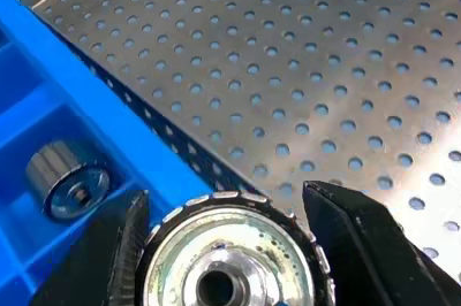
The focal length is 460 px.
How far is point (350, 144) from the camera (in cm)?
22.7
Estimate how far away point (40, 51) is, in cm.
19.0
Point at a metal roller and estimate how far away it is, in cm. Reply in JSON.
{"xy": [227, 290], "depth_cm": 8.0}
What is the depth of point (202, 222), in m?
0.087
